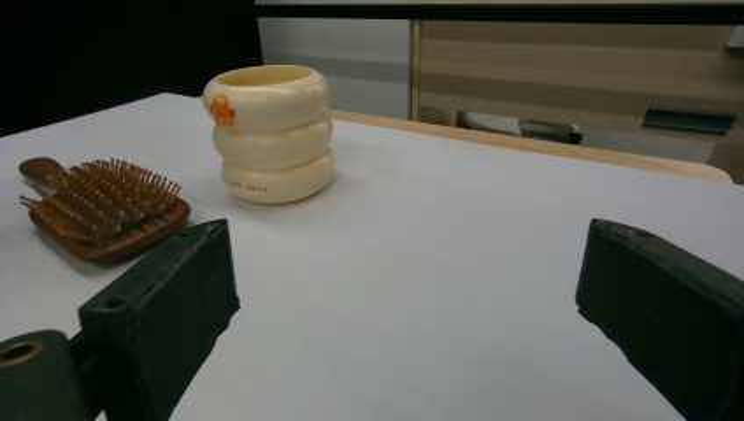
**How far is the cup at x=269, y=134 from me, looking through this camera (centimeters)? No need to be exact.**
30 centimeters

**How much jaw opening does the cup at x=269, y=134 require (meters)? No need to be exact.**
0.10 meters

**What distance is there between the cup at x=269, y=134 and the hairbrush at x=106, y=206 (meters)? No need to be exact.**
0.13 meters

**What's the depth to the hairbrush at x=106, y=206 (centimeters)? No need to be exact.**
28 centimeters

